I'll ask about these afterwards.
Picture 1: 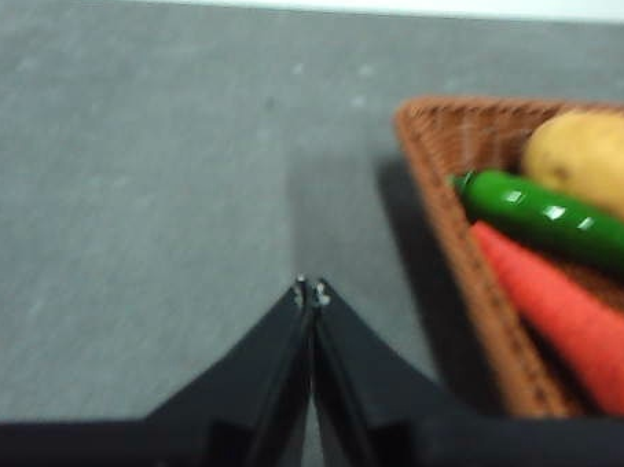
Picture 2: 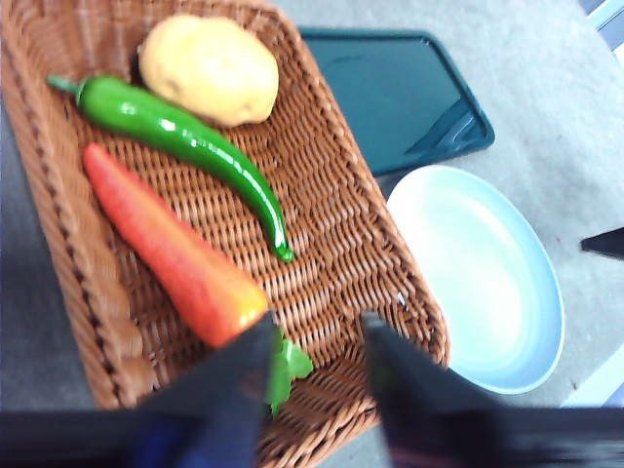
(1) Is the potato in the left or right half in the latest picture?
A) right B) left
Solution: B
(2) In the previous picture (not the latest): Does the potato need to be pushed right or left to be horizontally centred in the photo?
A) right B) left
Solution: B
